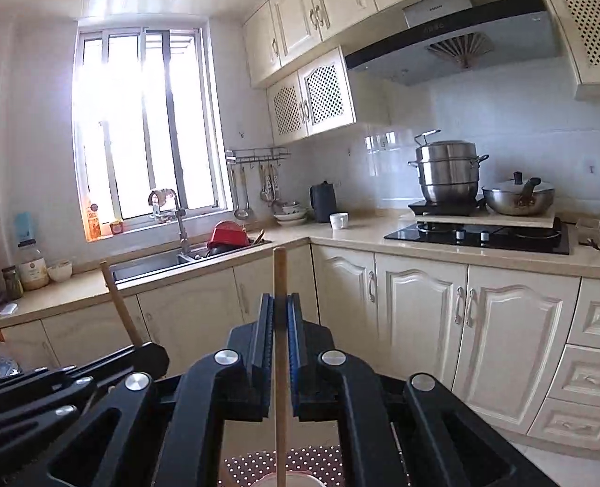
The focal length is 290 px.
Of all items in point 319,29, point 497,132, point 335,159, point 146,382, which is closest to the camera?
point 146,382

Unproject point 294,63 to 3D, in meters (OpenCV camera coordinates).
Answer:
(-0.016, -1.052, 1.453)

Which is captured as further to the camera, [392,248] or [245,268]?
[245,268]

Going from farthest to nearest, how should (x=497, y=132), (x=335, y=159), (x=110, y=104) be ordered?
(x=335, y=159)
(x=110, y=104)
(x=497, y=132)

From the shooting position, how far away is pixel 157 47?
145.8cm

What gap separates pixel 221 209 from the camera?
181.9cm

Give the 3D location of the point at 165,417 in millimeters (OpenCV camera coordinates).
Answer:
(-37, 50, 64)

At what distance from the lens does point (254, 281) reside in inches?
50.72

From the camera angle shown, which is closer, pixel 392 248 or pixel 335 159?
pixel 392 248

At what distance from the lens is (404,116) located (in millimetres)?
1441

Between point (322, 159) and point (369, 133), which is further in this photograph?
point (322, 159)

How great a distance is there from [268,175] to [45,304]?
5.155ft

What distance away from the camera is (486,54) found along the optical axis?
85.5 centimetres

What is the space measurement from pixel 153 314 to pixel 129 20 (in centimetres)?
184.0

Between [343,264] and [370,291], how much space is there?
0.179m

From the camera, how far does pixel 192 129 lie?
5.562 ft

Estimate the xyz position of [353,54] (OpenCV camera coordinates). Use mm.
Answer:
(238, -790, 1016)

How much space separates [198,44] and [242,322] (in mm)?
1886

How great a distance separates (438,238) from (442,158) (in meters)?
0.314

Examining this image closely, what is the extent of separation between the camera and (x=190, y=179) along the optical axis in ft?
5.679

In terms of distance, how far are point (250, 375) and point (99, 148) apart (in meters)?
1.816

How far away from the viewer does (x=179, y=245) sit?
160.1cm

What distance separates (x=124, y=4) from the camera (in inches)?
40.53
